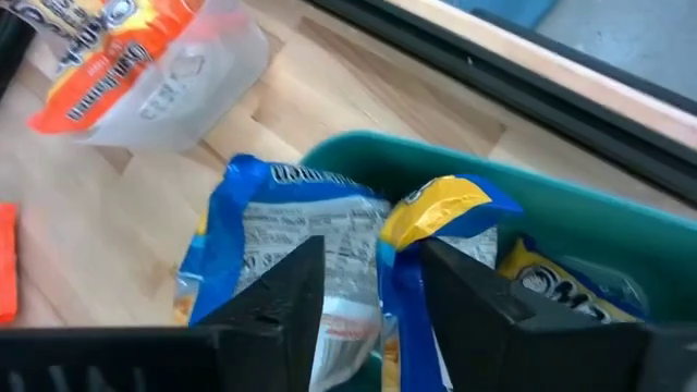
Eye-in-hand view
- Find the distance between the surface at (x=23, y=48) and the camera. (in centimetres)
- 35.9 centimetres or so.
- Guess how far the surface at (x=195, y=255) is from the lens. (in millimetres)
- It's about 127 millimetres away.
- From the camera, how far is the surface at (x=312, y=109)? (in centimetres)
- About 25.2 centimetres from the camera.
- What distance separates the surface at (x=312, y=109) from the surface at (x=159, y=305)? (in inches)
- They're about 7.7 inches apart.
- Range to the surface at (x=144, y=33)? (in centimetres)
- 18.4 centimetres or so.
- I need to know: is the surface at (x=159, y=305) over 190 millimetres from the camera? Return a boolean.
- true
